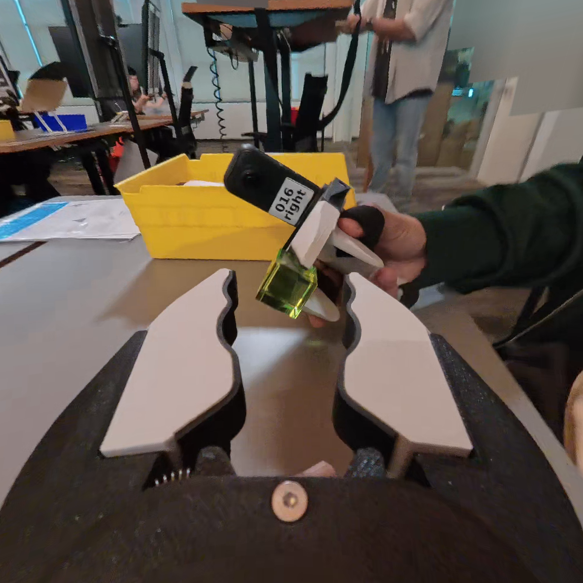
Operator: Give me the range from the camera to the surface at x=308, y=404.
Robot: 0.218 meters
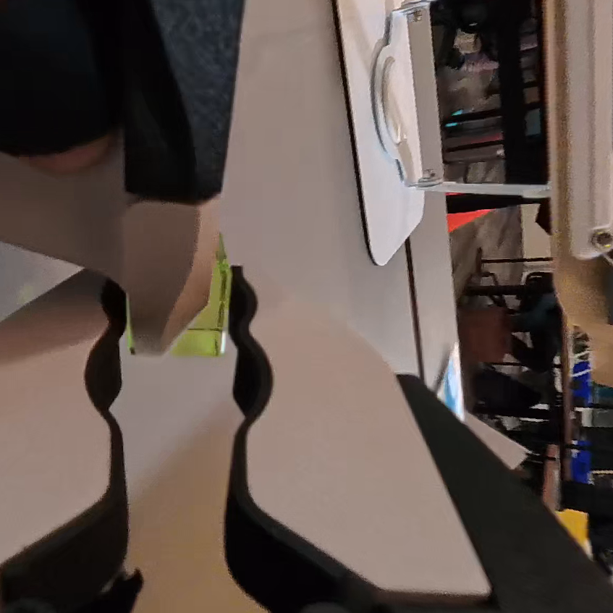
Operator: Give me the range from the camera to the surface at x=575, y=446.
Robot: 4.260 meters
